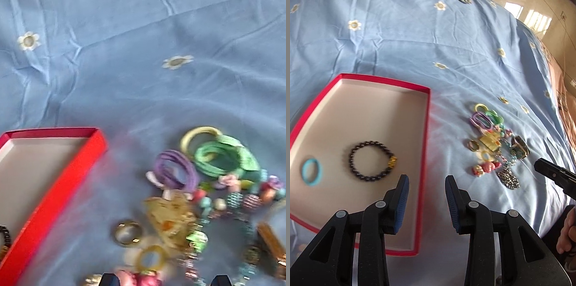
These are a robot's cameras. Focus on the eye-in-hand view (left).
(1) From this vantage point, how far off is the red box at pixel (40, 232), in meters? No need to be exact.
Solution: 0.26
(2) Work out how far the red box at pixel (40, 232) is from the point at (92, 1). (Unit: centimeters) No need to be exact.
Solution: 45
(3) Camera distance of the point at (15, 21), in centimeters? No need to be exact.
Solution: 56
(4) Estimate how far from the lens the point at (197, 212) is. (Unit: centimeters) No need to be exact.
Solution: 22
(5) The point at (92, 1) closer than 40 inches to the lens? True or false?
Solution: true
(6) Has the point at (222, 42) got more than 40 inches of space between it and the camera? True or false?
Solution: false
